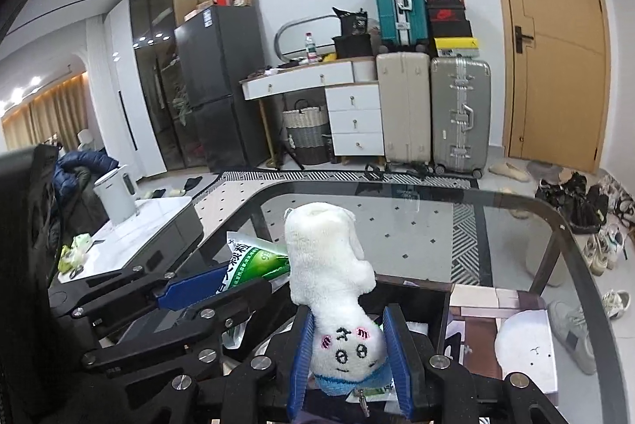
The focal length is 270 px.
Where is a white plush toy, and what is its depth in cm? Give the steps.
Pixel: (329, 269)
Edge pixels: (296, 304), (369, 291)
Size in pixels = √((369 - 296)² + (304 - 291)²) = 74 px
True size ≈ 3.3 cm
Distance = focal length × true size / size in pixels = 270 × 3.3 / 74 = 12.0 cm
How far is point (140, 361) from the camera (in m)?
0.072
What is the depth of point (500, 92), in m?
1.493
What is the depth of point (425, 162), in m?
1.602
